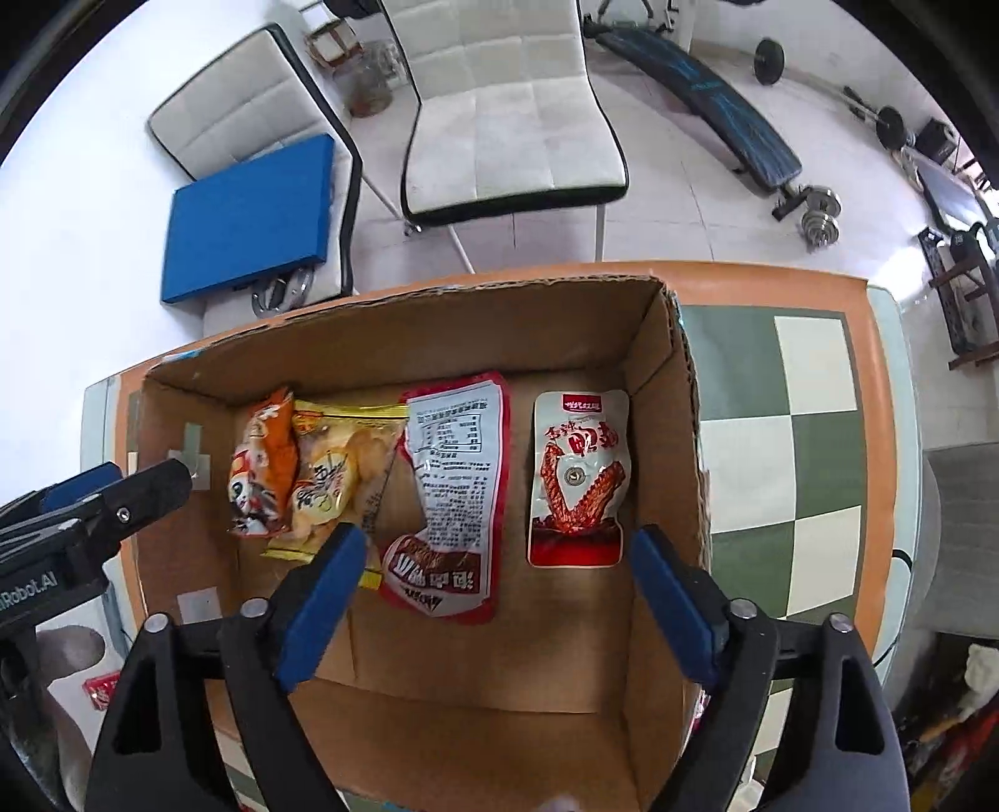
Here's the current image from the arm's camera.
For the red snack packet seen at (580, 430), the width is 0.052 meters.
Tip to tip, the red snack packet seen at (580, 430) measures about 0.101 meters.
The red snack packet seen at (580, 430) and the cardboard box seen at (567, 694) sit about 0.174 meters from each other.
The range from the camera to the red snack packet seen at (580, 430) is 0.209 meters.
